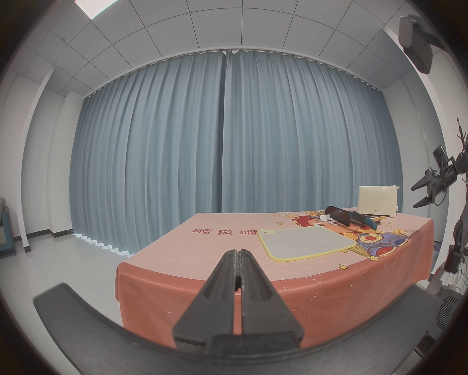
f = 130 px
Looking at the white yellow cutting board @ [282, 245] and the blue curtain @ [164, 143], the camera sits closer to the white yellow cutting board.
